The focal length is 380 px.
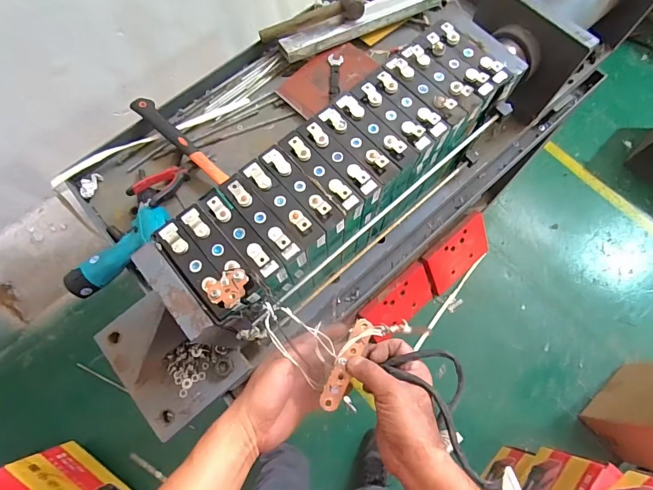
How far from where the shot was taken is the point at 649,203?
1.44 m

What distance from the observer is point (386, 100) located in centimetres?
49.9

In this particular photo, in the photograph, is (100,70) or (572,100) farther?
(100,70)

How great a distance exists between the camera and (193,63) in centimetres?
130.7

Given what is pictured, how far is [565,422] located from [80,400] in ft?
5.48

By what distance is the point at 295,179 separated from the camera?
46.4cm

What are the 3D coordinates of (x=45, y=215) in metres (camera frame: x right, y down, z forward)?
(-0.991, -0.104, 1.328)

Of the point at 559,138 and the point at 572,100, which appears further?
the point at 559,138

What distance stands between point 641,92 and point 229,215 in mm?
1971

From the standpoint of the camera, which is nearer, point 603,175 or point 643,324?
point 643,324

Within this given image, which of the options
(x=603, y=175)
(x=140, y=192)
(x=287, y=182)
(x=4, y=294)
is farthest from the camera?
(x=603, y=175)

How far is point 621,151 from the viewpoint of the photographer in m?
1.51

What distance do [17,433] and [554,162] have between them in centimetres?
223.9

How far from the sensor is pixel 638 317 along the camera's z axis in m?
1.38

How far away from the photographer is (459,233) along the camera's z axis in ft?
4.28

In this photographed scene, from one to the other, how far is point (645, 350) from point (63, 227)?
2.14 metres

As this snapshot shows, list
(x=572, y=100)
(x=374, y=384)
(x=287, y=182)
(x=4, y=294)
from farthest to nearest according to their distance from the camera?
(x=4, y=294) → (x=572, y=100) → (x=287, y=182) → (x=374, y=384)

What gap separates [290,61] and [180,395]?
2.385 feet

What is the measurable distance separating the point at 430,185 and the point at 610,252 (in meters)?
1.18

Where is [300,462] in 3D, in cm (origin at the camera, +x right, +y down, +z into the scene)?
(-7.4, 61.9, 107.0)

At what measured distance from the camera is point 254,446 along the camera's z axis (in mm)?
390

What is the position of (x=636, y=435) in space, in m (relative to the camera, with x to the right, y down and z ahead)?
(0.876, 0.536, 1.059)

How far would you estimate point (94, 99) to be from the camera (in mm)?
1218
